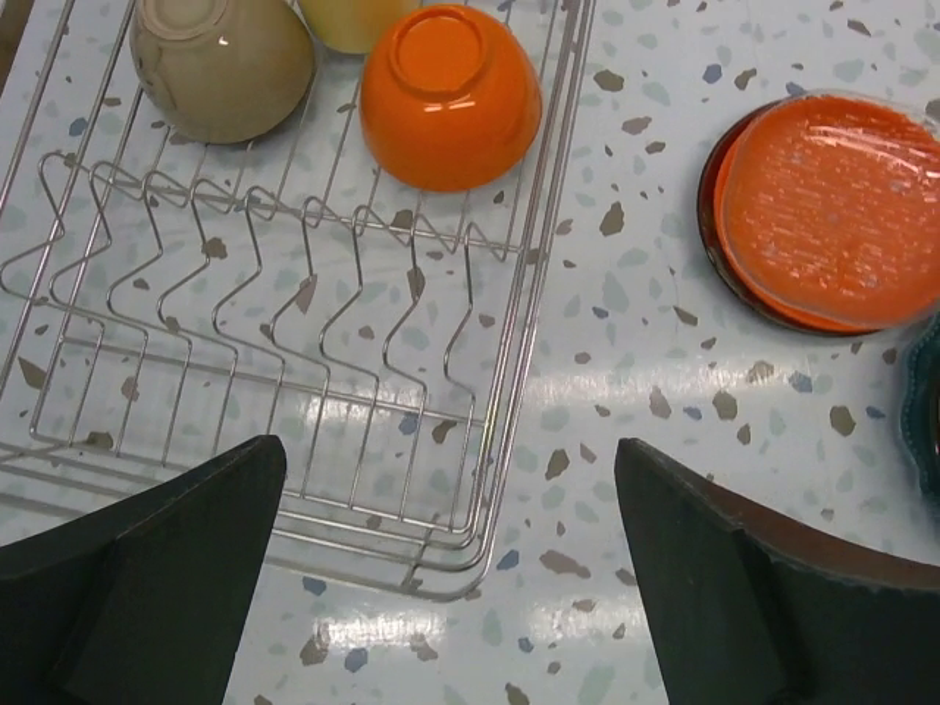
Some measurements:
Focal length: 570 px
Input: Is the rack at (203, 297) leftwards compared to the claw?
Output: Yes
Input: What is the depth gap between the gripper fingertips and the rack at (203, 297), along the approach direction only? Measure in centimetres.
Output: 21 cm
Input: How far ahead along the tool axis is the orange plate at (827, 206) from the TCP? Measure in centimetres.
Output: 22 cm
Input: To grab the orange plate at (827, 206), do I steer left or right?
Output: Right
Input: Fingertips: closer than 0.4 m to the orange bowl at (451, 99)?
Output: Yes
